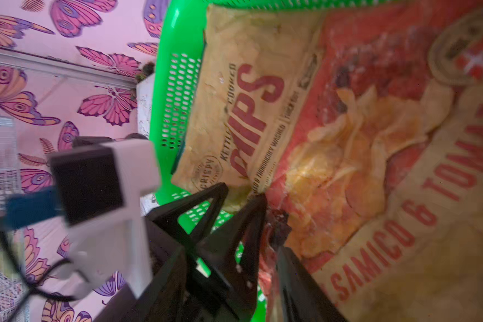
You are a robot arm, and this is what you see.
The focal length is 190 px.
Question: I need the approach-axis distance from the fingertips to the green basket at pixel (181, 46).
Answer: 21.5 cm

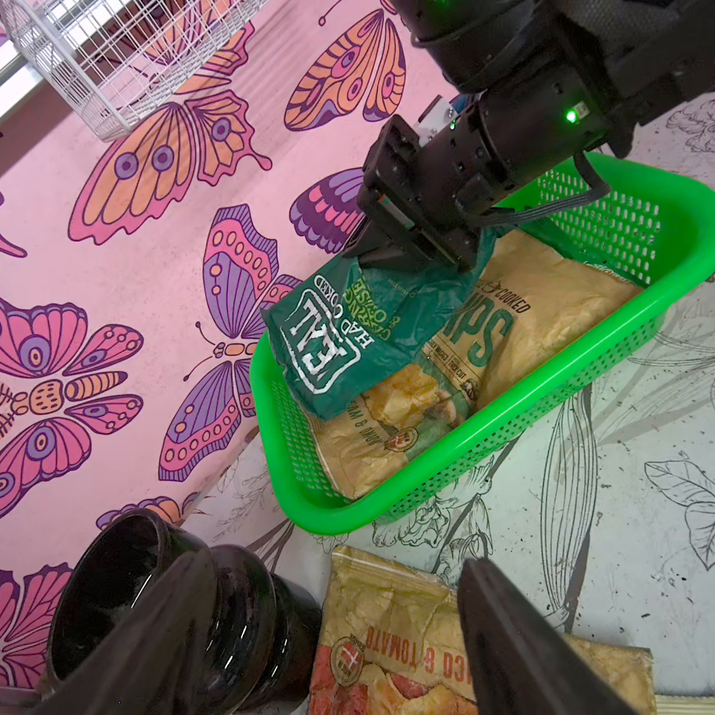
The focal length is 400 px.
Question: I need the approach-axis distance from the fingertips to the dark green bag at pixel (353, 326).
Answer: 20.8 cm

